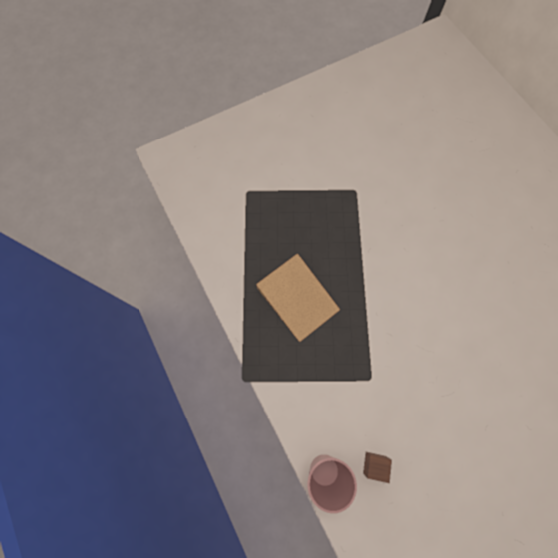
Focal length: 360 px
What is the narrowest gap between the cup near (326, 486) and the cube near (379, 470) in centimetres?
3.5
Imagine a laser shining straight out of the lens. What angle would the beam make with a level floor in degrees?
73
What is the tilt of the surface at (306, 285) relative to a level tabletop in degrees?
13
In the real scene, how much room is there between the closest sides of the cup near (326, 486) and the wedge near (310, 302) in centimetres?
19.3
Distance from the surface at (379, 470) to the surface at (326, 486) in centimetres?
9.1
